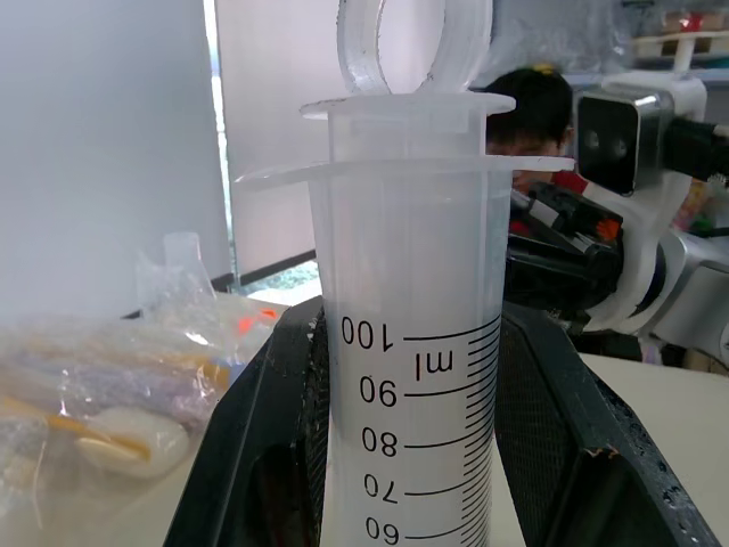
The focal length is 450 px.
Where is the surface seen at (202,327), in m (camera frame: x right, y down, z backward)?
(-0.165, 0.052, -0.453)

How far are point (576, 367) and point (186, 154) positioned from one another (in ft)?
2.925

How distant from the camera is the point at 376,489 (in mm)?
86

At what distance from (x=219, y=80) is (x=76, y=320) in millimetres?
632

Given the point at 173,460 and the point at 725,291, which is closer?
the point at 725,291

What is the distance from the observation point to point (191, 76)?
32.68 inches

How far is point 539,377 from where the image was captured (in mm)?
67

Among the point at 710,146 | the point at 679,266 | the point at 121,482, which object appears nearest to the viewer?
the point at 710,146

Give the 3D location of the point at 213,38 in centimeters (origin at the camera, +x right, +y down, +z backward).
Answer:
(-29.3, -46.1, -85.6)

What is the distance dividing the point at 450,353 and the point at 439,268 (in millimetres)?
15

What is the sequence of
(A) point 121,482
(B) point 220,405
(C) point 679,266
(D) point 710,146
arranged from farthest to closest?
1. (A) point 121,482
2. (C) point 679,266
3. (D) point 710,146
4. (B) point 220,405

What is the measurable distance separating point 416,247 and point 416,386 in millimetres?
24

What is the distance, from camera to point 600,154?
0.638ft

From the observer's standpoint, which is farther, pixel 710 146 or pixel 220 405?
pixel 710 146

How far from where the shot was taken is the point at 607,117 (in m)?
0.186

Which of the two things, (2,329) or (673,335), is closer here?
(673,335)

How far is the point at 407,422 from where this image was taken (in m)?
0.079

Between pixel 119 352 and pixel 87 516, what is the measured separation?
126mm

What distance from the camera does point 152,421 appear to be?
1.077 feet

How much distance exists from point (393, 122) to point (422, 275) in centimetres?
2.5

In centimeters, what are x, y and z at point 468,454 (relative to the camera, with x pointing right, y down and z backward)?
(1.9, 3.3, -8.4)

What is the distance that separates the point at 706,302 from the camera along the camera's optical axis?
0.221 m

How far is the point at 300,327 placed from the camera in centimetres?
7.9
